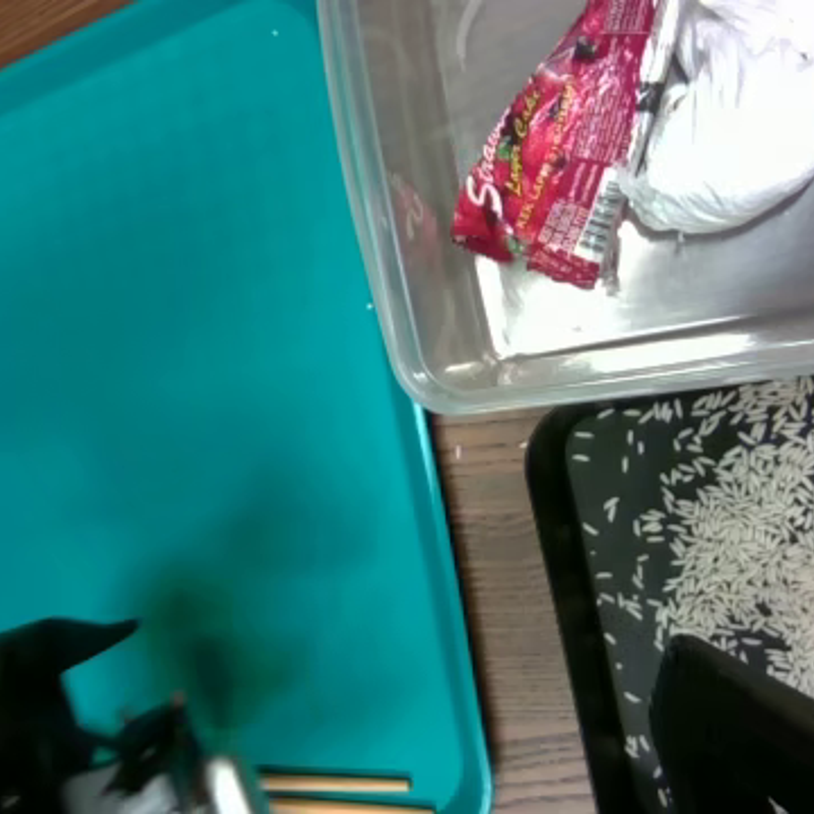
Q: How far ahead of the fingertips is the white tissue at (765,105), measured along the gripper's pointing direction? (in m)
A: Approximately 0.169 m.
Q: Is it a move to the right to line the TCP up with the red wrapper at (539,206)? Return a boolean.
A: True
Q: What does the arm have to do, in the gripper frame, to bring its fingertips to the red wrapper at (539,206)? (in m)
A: Right 0.088 m, up 0.025 m, forward 0.206 m.
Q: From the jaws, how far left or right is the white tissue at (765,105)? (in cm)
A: Right 14.1 cm.
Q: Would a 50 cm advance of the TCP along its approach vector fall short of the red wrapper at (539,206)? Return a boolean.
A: False
